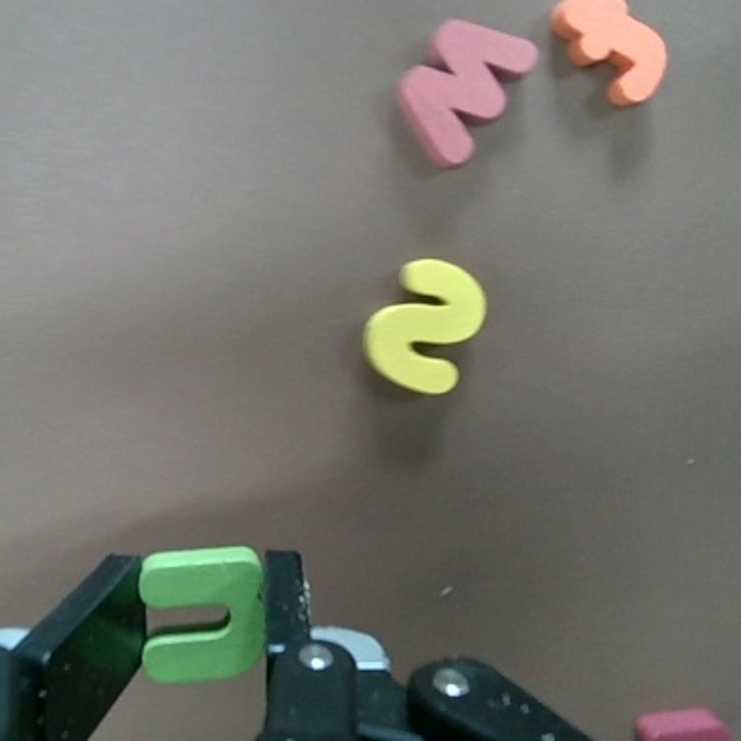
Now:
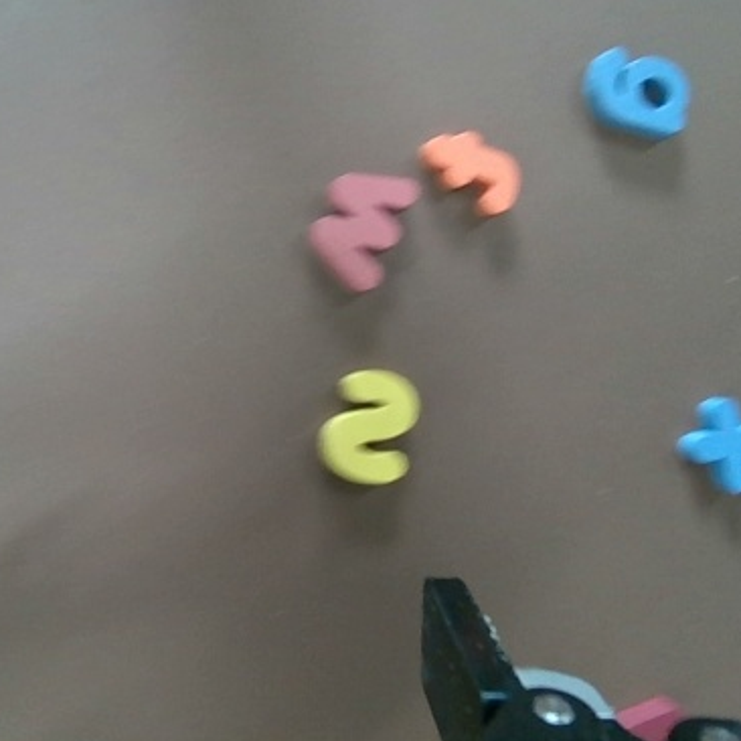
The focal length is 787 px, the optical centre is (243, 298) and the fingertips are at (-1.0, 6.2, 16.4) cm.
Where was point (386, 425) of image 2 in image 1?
[443, 327]
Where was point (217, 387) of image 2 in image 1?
[257, 245]
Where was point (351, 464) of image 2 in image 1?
[395, 364]
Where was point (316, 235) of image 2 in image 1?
[406, 88]
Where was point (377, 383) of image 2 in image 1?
[444, 277]
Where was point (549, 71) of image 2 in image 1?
out of view
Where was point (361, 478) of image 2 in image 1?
[404, 383]
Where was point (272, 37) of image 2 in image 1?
out of view
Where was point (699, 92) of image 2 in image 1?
out of view
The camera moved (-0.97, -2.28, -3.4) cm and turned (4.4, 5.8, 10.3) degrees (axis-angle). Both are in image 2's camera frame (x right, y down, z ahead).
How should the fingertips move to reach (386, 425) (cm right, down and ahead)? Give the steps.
In image 1: (443, 327)
Lens distortion: small
Corrected for the turn = (443, 327) rotated by (-4.4, -5.8, -10.3) degrees = (368, 358)
Disparity in y = 358 - 425 = -67 px
Pixels from centre = 358 - 298 = 60 px
Depth = (focal length * move down - pixels from centre * move ahead) / disparity = (787 * (-2.28) - 60 * (-3.4)) / (-67) = (-1794.36 - (-204)) / (-67) = -1590.36 / (-67) = 23.7 cm
Right of the camera = (x - centre x) * depth / focal length = (386 - 243) * 23.7 / 787 = 4.3 cm
Down from the camera = (y - centre y) * depth / focal length = (425 - 298) * 23.7 / 787 = 3.8 cm
From the fingertips = (right, down, depth) - fingertips = (4.3, 3.8, 23.7) - (-1.0, 6.2, 16.4) = (5.3, -2.4, 7.3) cm
Is that point where the fingertips would close? no
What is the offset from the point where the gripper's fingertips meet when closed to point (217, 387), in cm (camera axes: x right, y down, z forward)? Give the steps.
In image 1: (257, 245)
Lens distortion: small
Corrected for the turn = (257, 245) rotated by (-4.4, -5.8, -10.3) degrees = (173, 311)
Disparity in y = 311 - 387 = -76 px
Pixels from centre = 311 - 298 = 13 px
Depth = (focal length * move down - pixels from centre * move ahead) / disparity = (787 * (-2.28) - 13 * (-3.4)) / (-76) = (-1794.36 - (-44.2)) / (-76) = -1750.16 / (-76) = 23.0 cm
Right of the camera = (x - centre x) * depth / focal length = (217 - 243) * 23.0 / 787 = -0.8 cm
Down from the camera = (y - centre y) * depth / focal length = (387 - 298) * 23.0 / 787 = 2.6 cm
From the fingertips = (right, down, depth) - fingertips = (-0.8, 2.6, 23.0) - (-1.0, 6.2, 16.4) = (0.2, -3.6, 6.6) cm
Is that point where the fingertips would close? no
